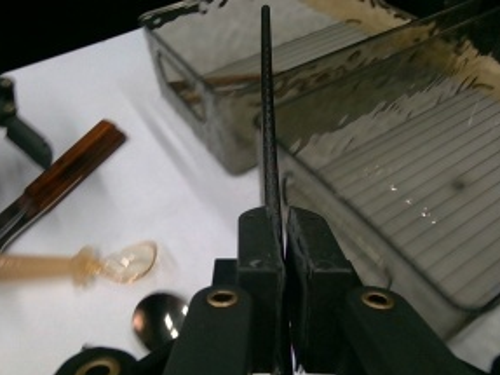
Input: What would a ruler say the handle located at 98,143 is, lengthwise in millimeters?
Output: 98 millimetres
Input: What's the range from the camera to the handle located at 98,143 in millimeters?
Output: 330 millimetres
